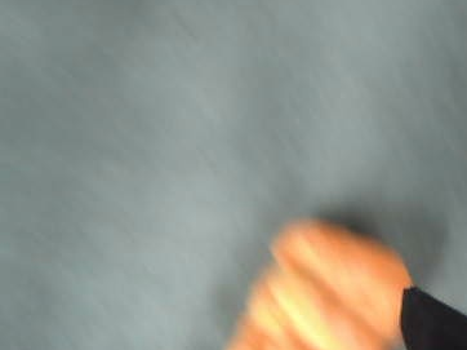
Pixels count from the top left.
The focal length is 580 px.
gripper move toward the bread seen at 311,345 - Right: 0.05 meters; down: 0.08 meters; forward: 0.09 meters.
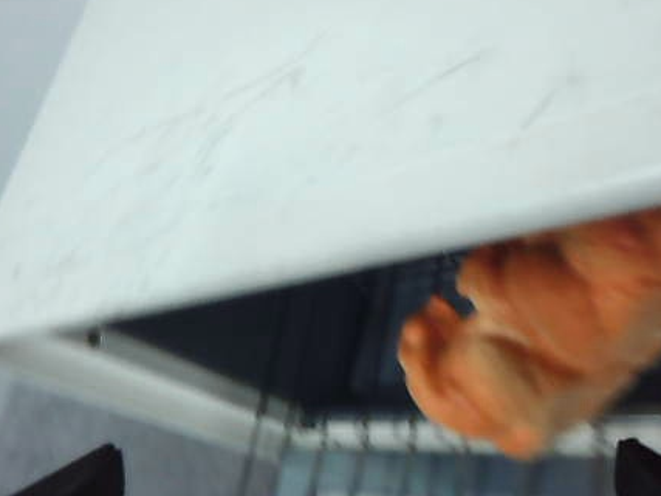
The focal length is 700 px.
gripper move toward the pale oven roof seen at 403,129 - Right: 0.00 meters; up: 0.06 meters; forward: 0.01 meters.
